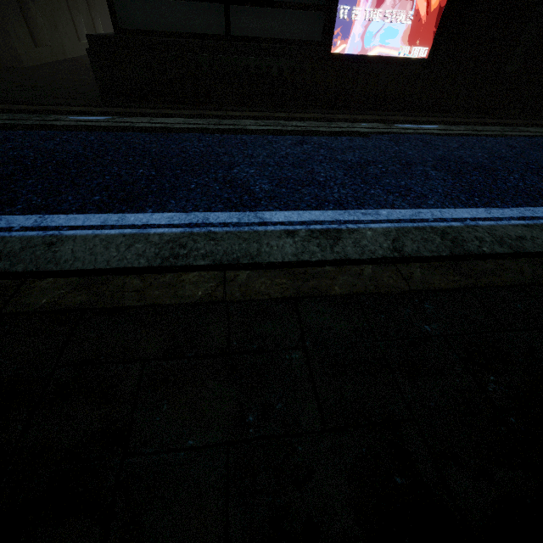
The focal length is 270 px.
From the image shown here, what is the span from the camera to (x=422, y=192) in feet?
10.0

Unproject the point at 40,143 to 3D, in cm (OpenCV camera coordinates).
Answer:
(-304, -168, 357)

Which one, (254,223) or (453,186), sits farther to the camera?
(453,186)

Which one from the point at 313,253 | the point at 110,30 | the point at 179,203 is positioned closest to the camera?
the point at 313,253

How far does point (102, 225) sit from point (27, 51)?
1048 centimetres

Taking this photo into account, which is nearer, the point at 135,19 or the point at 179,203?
the point at 179,203

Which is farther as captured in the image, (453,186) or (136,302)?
(453,186)

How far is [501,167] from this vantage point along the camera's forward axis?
12.5ft

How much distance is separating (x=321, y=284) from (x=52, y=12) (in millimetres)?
14260

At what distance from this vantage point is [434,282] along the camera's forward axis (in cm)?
190

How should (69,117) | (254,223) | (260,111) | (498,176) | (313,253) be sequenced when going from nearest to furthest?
1. (313,253)
2. (254,223)
3. (498,176)
4. (69,117)
5. (260,111)

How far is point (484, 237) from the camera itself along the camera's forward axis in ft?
7.94

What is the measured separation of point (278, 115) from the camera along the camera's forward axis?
5285 millimetres

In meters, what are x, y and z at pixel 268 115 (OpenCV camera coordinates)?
(-0.06, -3.01, 5.25)

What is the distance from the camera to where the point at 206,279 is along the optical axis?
180 cm

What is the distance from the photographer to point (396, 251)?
7.32ft

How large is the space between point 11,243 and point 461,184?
14.7 feet

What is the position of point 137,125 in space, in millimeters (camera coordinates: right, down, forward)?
(-2174, -2382, 4418)

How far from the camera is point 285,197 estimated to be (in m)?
2.79

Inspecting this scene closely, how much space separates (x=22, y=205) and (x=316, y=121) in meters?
4.84

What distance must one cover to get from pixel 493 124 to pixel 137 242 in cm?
755

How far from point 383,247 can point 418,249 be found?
299 mm

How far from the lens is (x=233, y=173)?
125 inches
